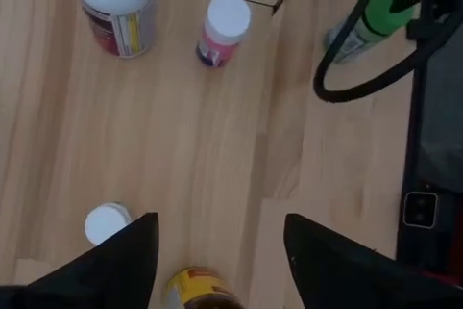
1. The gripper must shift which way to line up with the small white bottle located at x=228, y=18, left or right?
Right.
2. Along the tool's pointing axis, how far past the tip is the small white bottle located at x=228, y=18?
20.0 cm.
